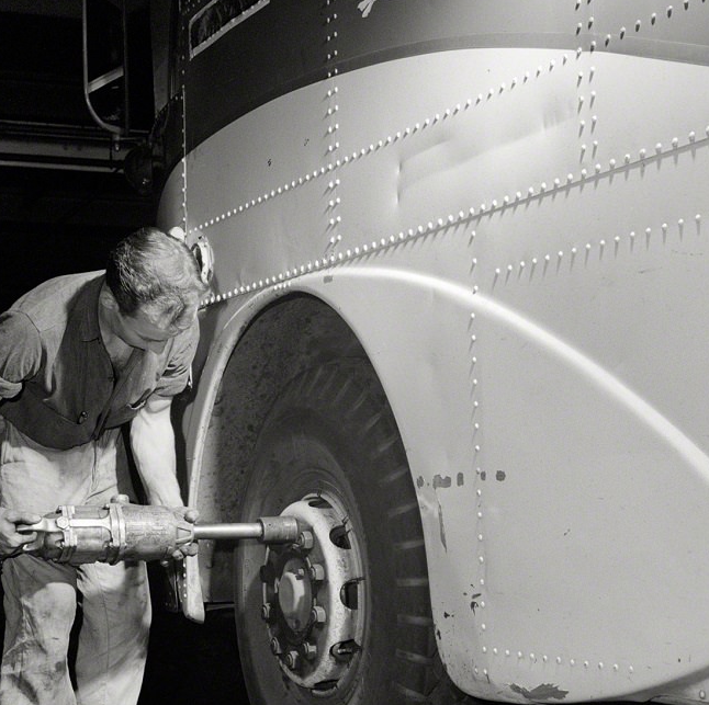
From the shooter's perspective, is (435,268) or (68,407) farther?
(68,407)

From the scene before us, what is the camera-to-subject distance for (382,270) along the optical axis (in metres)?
3.04

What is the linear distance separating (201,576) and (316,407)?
0.84m

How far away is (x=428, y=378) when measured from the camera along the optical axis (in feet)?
9.39

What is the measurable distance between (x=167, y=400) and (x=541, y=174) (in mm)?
1726

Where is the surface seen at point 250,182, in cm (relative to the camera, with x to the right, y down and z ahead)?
(-29, -47, 373)

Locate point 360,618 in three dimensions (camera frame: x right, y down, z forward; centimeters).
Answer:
(1, 65, 326)

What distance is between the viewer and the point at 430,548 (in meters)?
2.88

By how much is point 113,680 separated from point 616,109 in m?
2.36

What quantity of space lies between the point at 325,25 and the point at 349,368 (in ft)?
2.78

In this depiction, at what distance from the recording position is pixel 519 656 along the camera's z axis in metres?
2.62

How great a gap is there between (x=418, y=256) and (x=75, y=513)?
3.78ft

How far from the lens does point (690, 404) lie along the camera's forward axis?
2207mm

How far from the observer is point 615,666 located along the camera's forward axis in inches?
93.4

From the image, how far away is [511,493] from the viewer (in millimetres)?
2626

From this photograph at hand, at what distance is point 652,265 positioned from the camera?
7.51 feet

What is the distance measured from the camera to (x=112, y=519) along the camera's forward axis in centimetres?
340

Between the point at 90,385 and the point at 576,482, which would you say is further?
the point at 90,385

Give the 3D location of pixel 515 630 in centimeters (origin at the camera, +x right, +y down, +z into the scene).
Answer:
(32, 55, 263)

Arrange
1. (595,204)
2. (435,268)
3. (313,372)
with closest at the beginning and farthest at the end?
(595,204)
(435,268)
(313,372)

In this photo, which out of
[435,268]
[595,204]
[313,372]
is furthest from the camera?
[313,372]

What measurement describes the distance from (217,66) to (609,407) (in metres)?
2.03

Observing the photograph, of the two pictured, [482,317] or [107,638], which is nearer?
[482,317]
